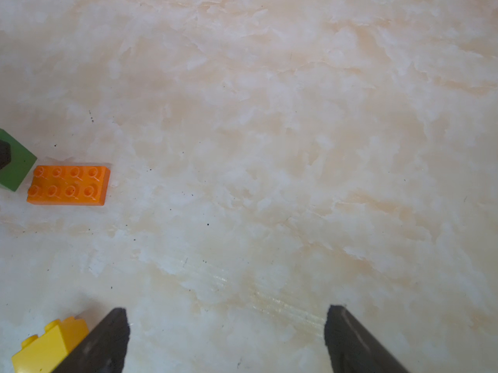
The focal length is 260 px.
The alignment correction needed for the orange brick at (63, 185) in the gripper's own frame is 14.2cm to the left and 2.1cm down.
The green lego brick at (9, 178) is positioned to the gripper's left.
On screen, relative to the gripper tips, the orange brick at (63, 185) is higher.
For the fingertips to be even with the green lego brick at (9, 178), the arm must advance 11.5cm.
